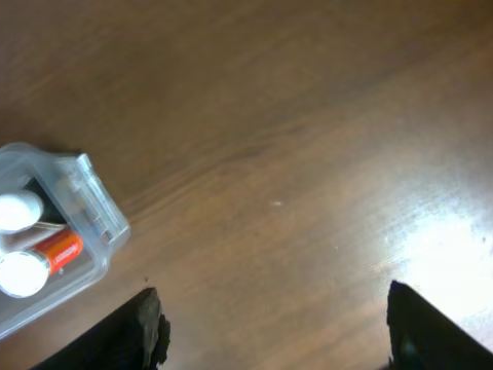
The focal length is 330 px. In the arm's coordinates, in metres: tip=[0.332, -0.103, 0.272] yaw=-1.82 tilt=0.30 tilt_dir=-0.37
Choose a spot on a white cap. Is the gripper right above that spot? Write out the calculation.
White cap: pixel (21, 272)
Spot straight below the gripper: (253, 182)
Gap right in the image ≈ -0.169 m
Gap up in the image ≈ -0.048 m
Image right, in the arm's axes = (cos(yaw), sin(yaw)) = (cos(-1.82), sin(-1.82)) = (-0.247, -0.969)
Image up, in the arm's axes = (-sin(yaw), cos(yaw)) = (0.969, -0.247)
Move = gap right × image right + gap up × image up = -0.169 × (-0.247, -0.969) + (-0.048) × (0.969, -0.247) = (-0.005, 0.176) m
Goal = tip + move = (0.332, -0.103) + (-0.005, 0.176) = (0.327, 0.073) m
Length of the move = √((-0.005)² + 0.176²) = 0.176 m
Lined up (within 0.02 m)? 0.176 ≥ 0.02, so no
